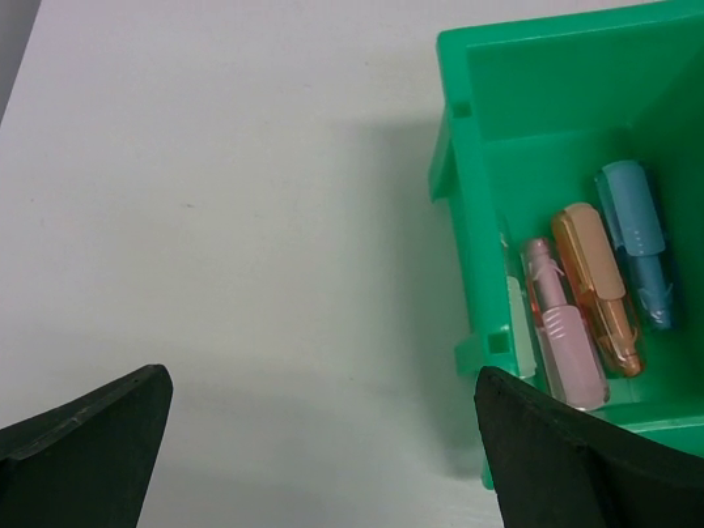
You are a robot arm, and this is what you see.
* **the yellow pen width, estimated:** 22 millimeters
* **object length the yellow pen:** 85 millimeters
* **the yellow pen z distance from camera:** 237 millimeters
